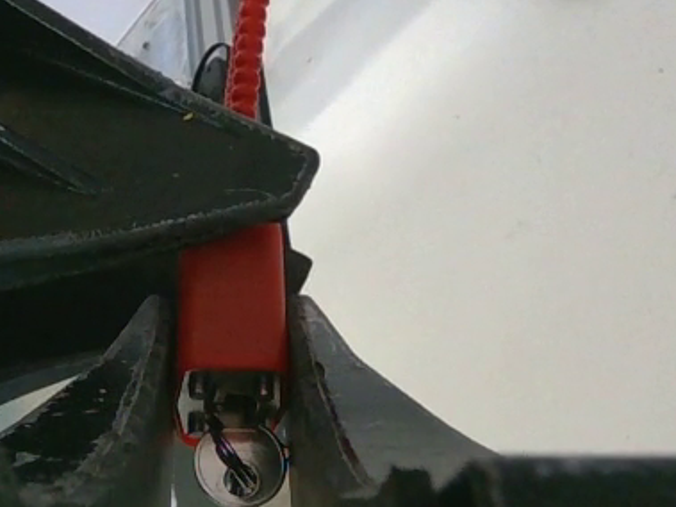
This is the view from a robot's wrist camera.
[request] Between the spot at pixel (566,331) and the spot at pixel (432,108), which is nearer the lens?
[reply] The spot at pixel (566,331)
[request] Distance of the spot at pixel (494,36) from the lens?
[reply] Approx. 46.0 cm
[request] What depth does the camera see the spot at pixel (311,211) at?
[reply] Approx. 53.5 cm
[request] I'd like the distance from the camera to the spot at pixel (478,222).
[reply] Approx. 42.6 cm
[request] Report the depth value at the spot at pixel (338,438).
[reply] Approx. 8.1 cm
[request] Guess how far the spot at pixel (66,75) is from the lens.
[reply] Approx. 13.3 cm
